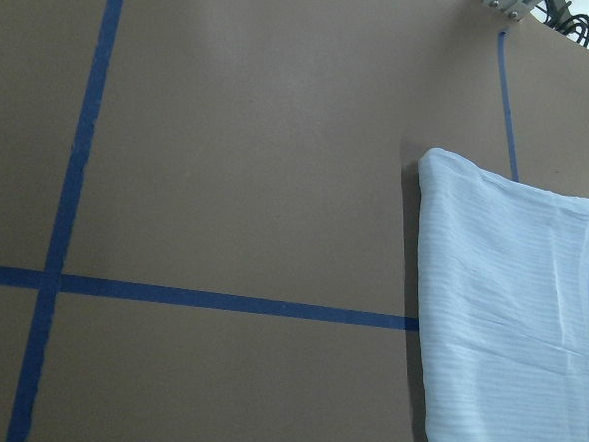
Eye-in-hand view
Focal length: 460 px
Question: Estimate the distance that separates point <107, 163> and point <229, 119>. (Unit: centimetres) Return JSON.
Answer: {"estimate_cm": 9.2}

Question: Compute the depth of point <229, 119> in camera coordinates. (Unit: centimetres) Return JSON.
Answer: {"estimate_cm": 33.3}

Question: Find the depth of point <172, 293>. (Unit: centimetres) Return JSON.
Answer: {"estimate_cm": 28.1}

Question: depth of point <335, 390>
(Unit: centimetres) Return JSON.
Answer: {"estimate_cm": 31.2}

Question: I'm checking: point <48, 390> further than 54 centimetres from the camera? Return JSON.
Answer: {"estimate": false}

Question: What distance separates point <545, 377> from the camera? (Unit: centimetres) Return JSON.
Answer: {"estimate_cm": 40.3}

